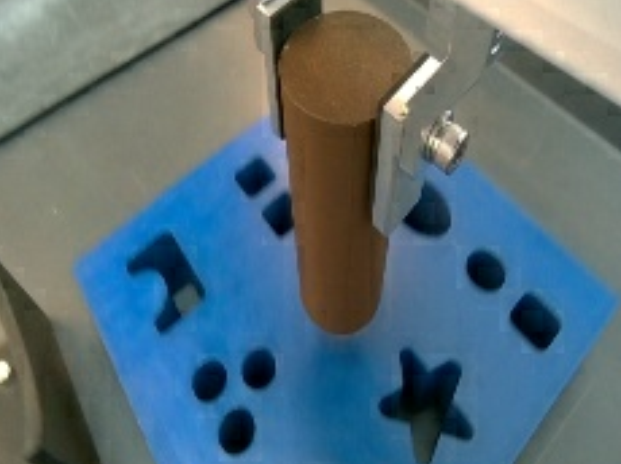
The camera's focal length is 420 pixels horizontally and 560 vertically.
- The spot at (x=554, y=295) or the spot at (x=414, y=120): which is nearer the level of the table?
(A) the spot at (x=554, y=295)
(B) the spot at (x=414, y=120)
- (A)
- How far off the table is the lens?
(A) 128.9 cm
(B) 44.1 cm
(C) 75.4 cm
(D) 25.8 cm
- (D)
